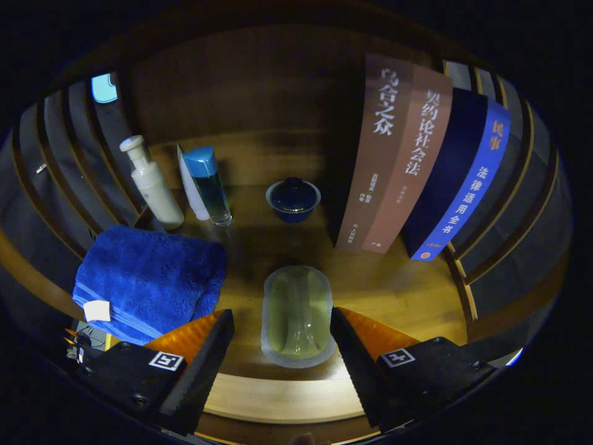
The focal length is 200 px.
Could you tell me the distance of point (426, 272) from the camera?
238 millimetres

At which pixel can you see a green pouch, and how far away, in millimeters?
(297,315), 157 millimeters

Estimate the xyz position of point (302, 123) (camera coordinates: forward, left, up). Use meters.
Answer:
(0.268, -0.011, 0.168)

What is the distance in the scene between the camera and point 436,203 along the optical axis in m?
0.19

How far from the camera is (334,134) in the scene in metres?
0.28

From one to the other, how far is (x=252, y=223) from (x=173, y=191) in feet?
0.68

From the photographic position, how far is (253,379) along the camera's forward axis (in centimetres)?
14.2

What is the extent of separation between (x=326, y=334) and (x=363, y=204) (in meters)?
0.15

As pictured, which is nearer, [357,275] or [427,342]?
[427,342]

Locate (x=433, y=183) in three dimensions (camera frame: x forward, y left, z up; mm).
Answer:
(197, -164, 54)

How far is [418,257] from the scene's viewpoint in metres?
0.25

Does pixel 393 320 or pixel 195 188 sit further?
pixel 195 188

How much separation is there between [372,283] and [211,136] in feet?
1.12

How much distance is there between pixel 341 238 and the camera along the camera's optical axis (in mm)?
251

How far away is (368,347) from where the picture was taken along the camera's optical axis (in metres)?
0.08

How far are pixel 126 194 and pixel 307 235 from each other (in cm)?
31.0

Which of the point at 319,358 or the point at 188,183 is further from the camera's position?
the point at 188,183

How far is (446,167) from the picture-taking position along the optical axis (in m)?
0.17
